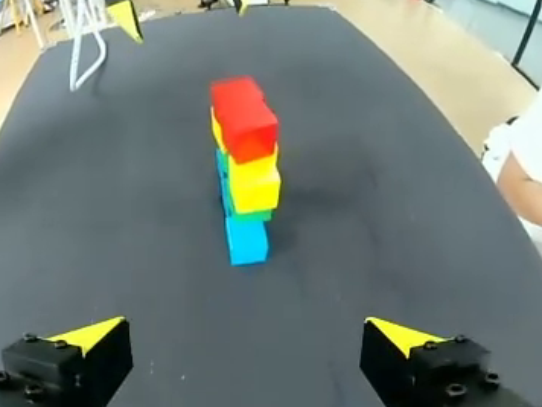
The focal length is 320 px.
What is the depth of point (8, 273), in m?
0.252
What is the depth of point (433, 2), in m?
3.170
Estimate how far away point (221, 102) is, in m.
0.214
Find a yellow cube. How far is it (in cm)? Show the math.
Position in the image: (253, 194)
Edge pixels: (232, 196), (279, 186)
Size in pixels = √((279 − 232)² + (196 − 186)²) = 48 px
Real size ≈ 3.2 cm
Depth = focal length × real size ÷ size in pixels = 320 × 3.2 ÷ 48 = 21.3 cm
